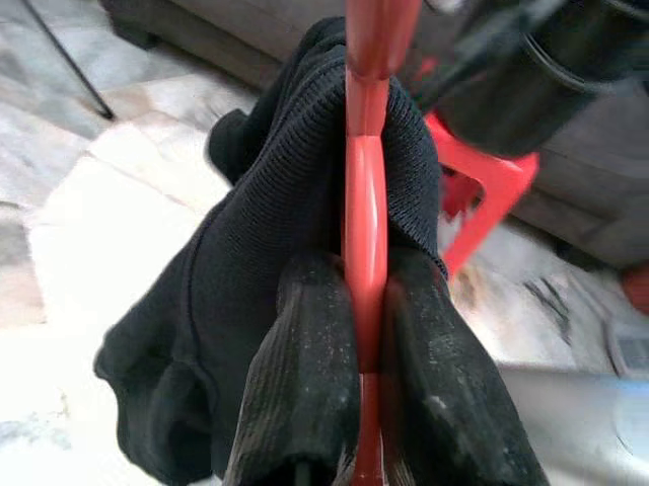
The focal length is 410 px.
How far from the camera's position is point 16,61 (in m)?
1.059

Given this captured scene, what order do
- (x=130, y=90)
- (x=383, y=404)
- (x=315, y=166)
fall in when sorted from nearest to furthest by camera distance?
(x=383, y=404)
(x=315, y=166)
(x=130, y=90)

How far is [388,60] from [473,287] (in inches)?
47.41

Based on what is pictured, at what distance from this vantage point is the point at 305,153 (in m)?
0.091

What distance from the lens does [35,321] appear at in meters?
0.761

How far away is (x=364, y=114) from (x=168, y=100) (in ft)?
4.005

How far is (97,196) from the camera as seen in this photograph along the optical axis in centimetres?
92.7

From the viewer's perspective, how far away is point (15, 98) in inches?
39.21

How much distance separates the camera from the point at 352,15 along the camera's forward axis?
0.064 m

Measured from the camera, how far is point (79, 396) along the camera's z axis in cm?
72.1

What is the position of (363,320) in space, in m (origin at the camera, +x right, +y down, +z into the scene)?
(0.007, 0.015, 0.077)

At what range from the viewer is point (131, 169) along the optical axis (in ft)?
3.247

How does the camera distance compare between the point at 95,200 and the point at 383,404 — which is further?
the point at 95,200

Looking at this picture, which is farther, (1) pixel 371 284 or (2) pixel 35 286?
(2) pixel 35 286

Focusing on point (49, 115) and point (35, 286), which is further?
point (49, 115)

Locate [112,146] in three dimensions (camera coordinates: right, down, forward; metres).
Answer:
(-0.534, -0.234, 1.007)

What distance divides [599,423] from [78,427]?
773 millimetres

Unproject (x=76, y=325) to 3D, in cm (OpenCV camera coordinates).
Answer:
(-48.1, 16.2, 77.9)

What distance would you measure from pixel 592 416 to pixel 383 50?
278 mm

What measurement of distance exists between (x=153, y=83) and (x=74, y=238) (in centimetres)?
54.0

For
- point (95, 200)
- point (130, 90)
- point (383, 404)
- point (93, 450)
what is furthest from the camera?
point (130, 90)

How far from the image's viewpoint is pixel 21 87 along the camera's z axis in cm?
102.0

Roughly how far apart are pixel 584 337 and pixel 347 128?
4.582ft
